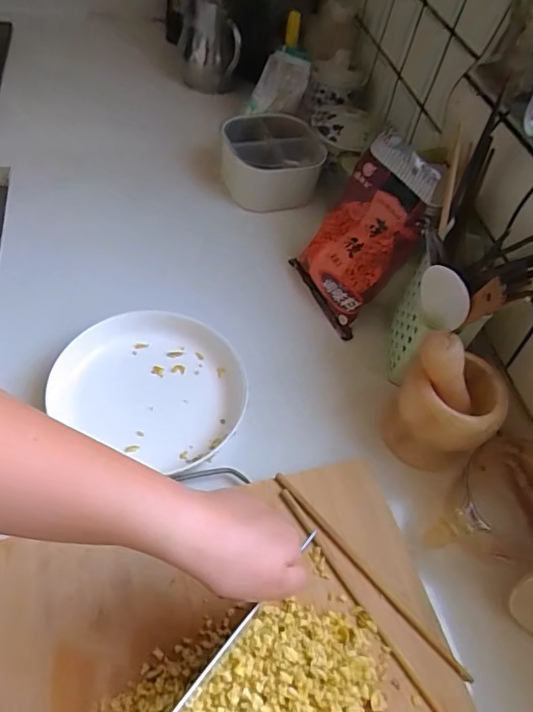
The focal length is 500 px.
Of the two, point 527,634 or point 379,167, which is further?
point 379,167

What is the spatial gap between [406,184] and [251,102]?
0.373m

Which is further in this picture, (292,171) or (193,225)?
(193,225)

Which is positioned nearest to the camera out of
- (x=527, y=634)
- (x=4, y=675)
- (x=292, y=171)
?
(x=4, y=675)

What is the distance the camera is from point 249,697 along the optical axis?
369 millimetres

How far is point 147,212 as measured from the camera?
0.854 meters

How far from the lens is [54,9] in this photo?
40.57 inches

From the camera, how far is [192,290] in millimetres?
892

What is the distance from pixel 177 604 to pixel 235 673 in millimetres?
76

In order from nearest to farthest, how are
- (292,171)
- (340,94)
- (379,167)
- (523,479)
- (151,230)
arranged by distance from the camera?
1. (523,479)
2. (379,167)
3. (292,171)
4. (340,94)
5. (151,230)

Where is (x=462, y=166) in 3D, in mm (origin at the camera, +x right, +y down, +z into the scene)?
(202, -195, 512)

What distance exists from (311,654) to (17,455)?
0.275 meters

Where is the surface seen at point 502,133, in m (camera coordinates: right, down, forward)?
(0.255, -0.240, 0.538)

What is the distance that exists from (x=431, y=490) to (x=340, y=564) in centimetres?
14.9

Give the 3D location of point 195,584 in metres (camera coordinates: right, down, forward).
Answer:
(-0.062, 0.199, 0.435)

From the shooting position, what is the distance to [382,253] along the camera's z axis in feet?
1.920

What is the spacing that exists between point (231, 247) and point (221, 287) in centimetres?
7.9

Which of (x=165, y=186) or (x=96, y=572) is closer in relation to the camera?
(x=96, y=572)

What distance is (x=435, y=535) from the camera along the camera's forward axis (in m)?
0.456

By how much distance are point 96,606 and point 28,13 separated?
116.1cm

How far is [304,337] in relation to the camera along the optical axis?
0.747 m

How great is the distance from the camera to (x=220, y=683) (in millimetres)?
376

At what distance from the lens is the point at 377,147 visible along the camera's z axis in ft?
1.854
